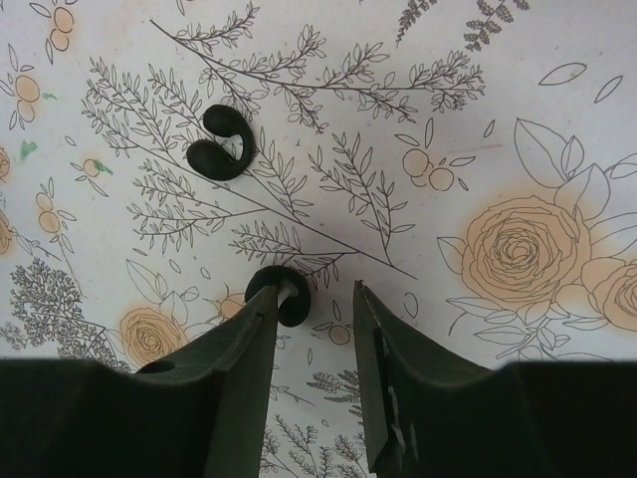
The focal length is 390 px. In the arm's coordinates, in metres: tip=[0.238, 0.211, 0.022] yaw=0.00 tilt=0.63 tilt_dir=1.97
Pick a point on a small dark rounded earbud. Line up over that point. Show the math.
Small dark rounded earbud: at (224, 121)
Spot straight below the gripper: (323, 282)
Error right in the image ≈ -0.033 m
Error up in the image ≈ 0.062 m
Image right, in the arm's axes = (cos(yaw), sin(yaw)) = (cos(0.00), sin(0.00)) = (1.000, 0.000)
Image up, in the arm's axes = (-sin(yaw), cos(yaw)) = (0.000, 1.000)
Move = error right * image right + error up * image up = -0.033 * (1.000, 0.000) + 0.062 * (0.000, 1.000) = (-0.033, 0.062) m
Goal = tip + move = (0.238, 0.211) + (-0.033, 0.062) = (0.205, 0.273) m
Length of the move = sqrt((-0.033)^2 + 0.062^2) = 0.070 m
Lined up before the move (within 0.02 m)? 0.070 >= 0.02, so no
